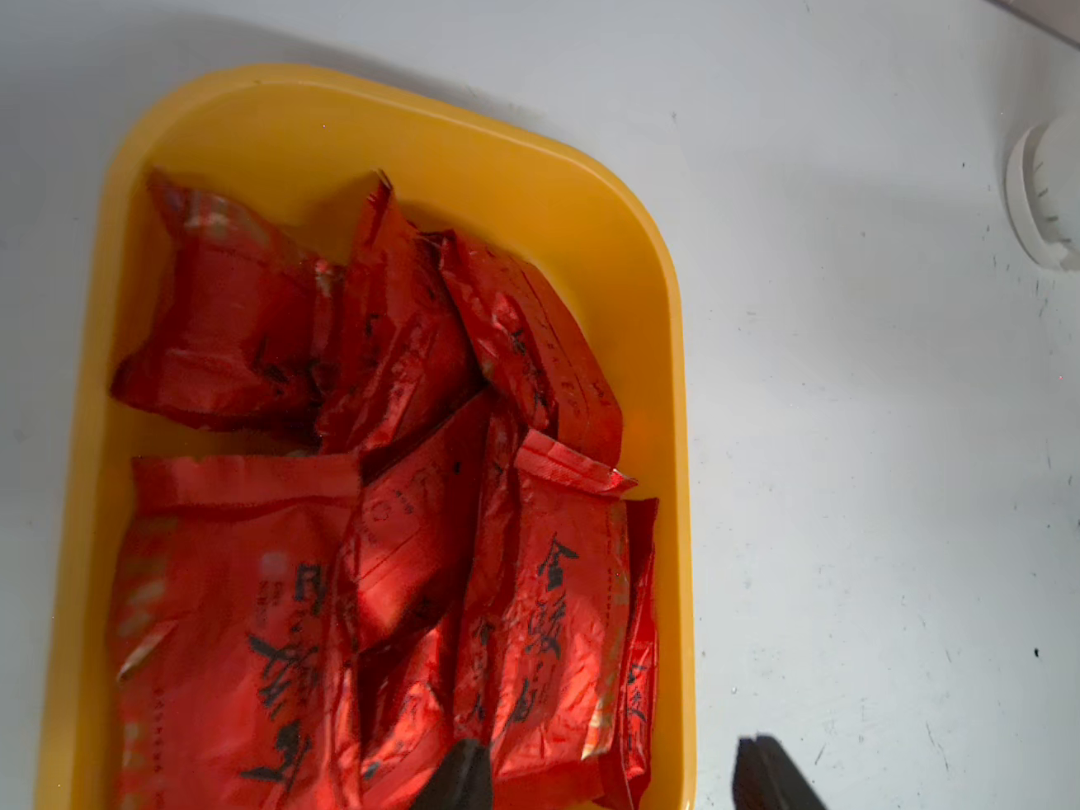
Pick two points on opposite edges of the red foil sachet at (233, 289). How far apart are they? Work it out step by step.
Physical span: about 5.7 cm
Edge pixels: (208, 429), (248, 209)
Span in the image = sqrt((248 - 208)^2 + (429 - 209)^2) = 224 px
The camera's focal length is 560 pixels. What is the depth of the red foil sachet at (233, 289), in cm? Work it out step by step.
Distance from the camera = focal length * physical span / span in the image = 560 * 5.7 / 224 = 14.2 cm
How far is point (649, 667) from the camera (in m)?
0.19
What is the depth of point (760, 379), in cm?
30.4
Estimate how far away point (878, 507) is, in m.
0.34
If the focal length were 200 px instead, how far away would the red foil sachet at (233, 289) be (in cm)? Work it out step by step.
Distance from the camera = focal length * physical span / span in the image = 200 * 5.7 / 224 = 5.1 cm
